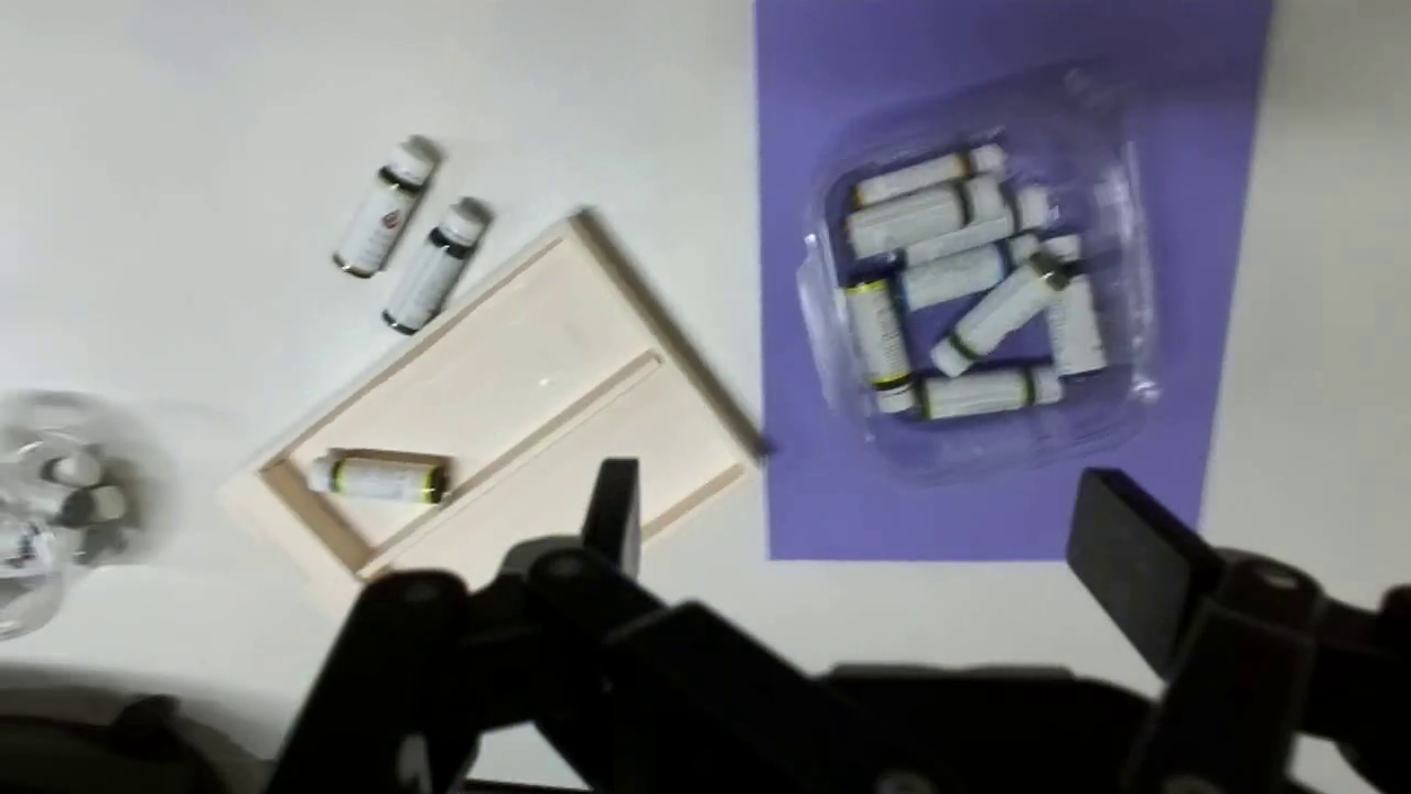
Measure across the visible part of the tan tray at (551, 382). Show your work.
Real size ~ 28.0 cm
Edge pixels: (325, 602), (675, 333)
Size in pixels = sqrt((675 - 325)**2 + (602 - 333)**2) = 441 px
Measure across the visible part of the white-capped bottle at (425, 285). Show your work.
Real size ~ 8.4 cm
Edge pixels: (399, 331), (473, 203)
Size in pixels = sqrt((473 - 399)**2 + (331 - 203)**2) = 148 px
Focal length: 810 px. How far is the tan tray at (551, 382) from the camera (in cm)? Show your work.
Depth = focal length * real size / size in pixels = 810 * 28.0 / 441 = 51.4 cm
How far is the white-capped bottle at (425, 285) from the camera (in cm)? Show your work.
Depth = focal length * real size / size in pixels = 810 * 8.4 / 148 = 46.0 cm
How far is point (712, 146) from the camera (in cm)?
44.3
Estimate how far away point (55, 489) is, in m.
0.49
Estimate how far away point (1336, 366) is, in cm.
46.2
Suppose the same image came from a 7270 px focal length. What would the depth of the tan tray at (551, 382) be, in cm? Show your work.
Depth = focal length * real size / size in pixels = 7270 * 28.0 / 441 = 461.6 cm
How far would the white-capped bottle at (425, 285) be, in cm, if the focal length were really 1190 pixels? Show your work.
Depth = focal length * real size / size in pixels = 1190 * 8.4 / 148 = 67.5 cm
